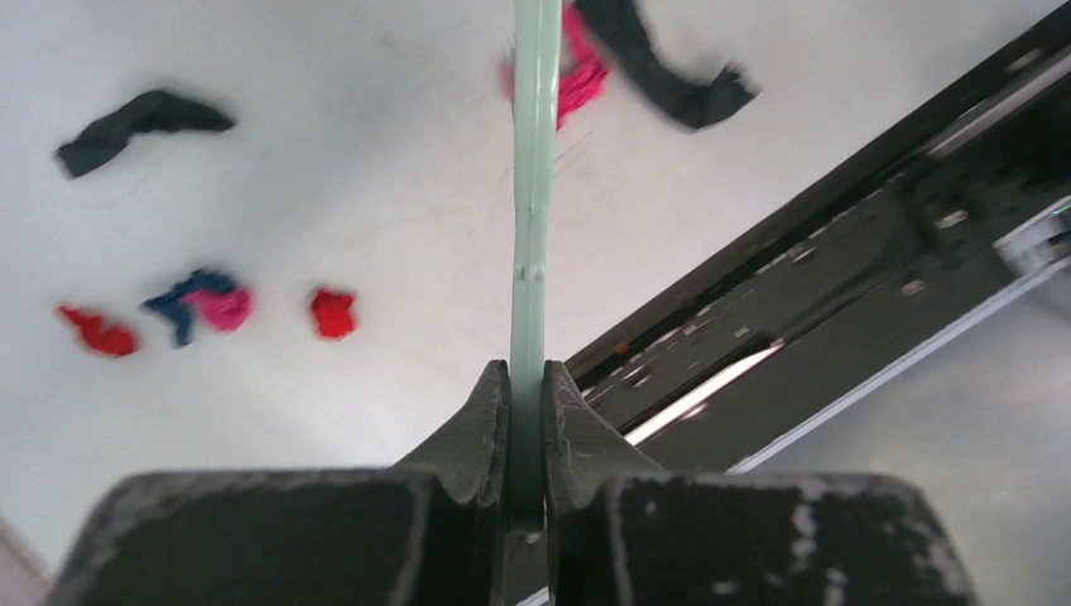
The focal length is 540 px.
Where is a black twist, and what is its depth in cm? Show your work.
Pixel: (142, 118)
Endpoints: (56, 152), (208, 104)
Span in the image = sqrt((208 - 56)^2 + (152 - 104)^2) = 159 px
True span: about 12.2 cm
Depth = focal length * true span / span in the image = 540 * 12.2 / 159 = 41.4 cm
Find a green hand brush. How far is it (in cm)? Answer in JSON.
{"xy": [534, 190], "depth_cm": 14.3}
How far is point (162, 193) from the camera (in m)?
0.409
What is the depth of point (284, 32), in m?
0.389
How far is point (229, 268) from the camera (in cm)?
41.6
